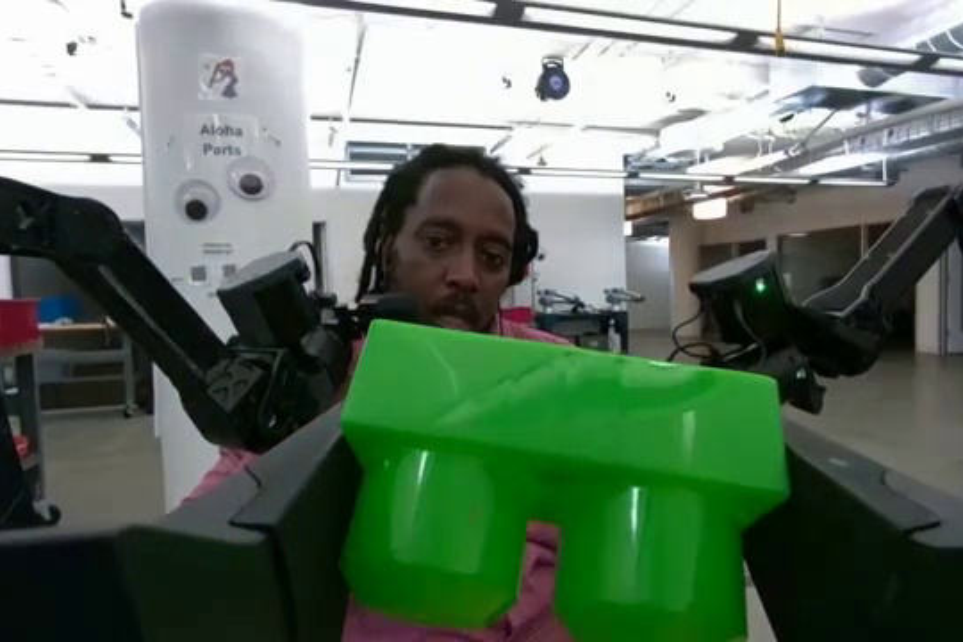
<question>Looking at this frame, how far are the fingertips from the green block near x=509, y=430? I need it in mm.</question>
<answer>31 millimeters in a straight line.</answer>
